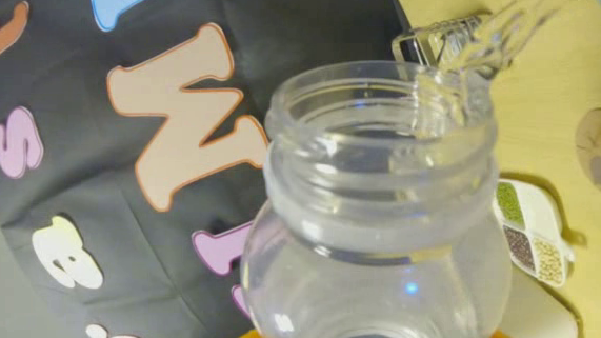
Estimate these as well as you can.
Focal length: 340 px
Q: From this vantage point, how far off is the point at <324, 56>? I need it in meters.
A: Approx. 0.662 meters
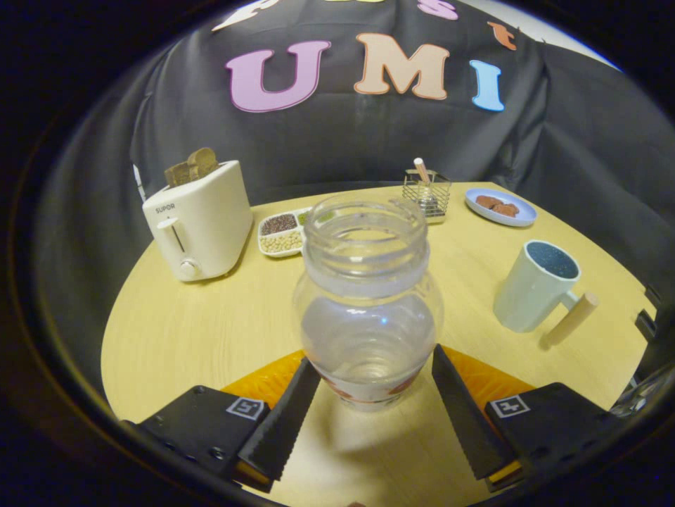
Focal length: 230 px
Q: From this vantage point, how far off is the point at <429, 113>? I need it in meters.
A: Approx. 0.605 meters
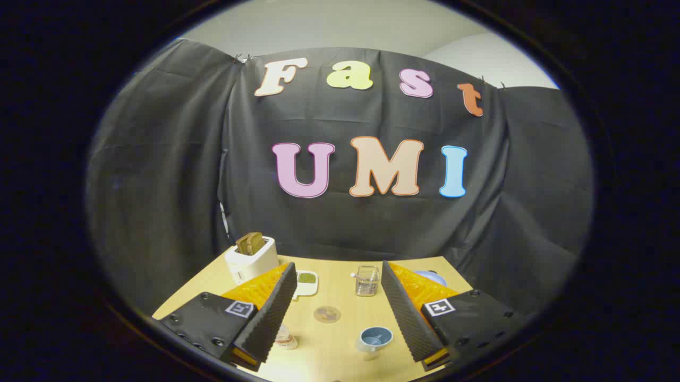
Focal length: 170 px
Q: From this vantage point, how far off is the point at <316, 303>? I need it in meters.
A: Approx. 0.470 meters
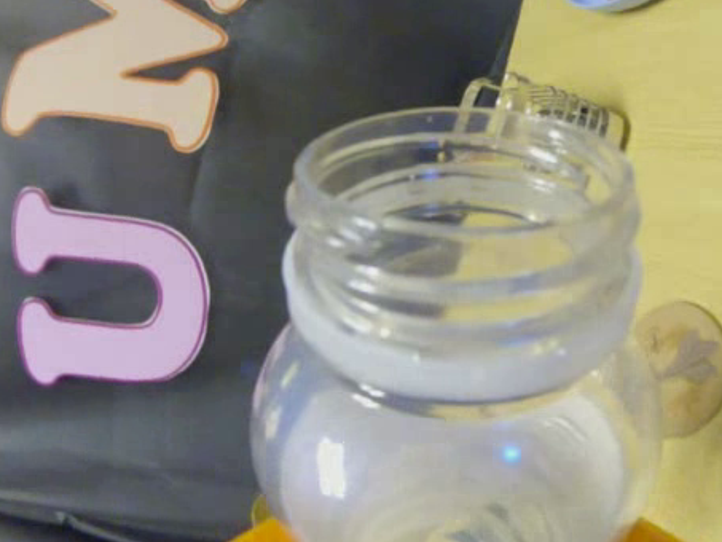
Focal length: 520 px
Q: From this vantage point, how far off is the point at <230, 324>? I need it in meters.
A: Approx. 0.711 meters
